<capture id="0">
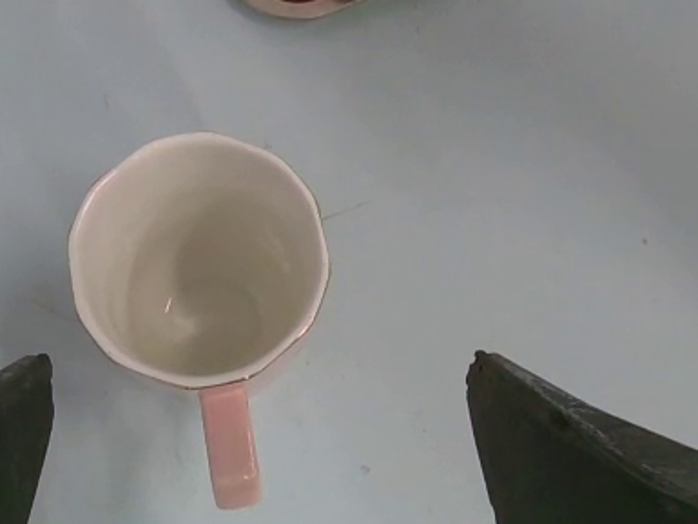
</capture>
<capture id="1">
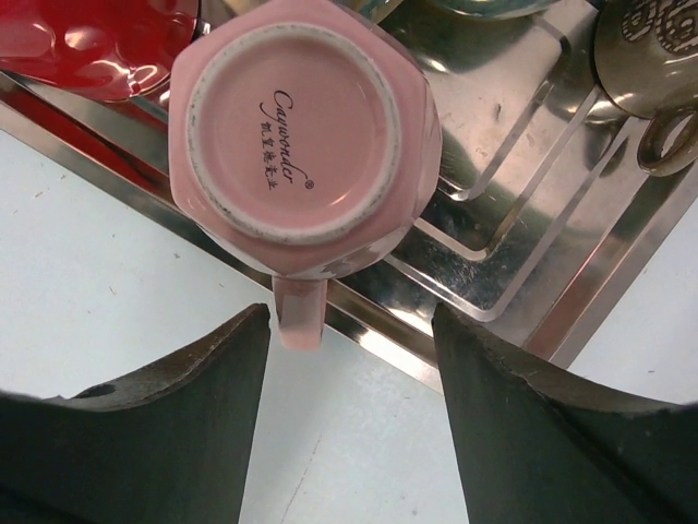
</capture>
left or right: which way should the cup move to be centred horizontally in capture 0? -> Right.
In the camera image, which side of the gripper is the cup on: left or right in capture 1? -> Right.
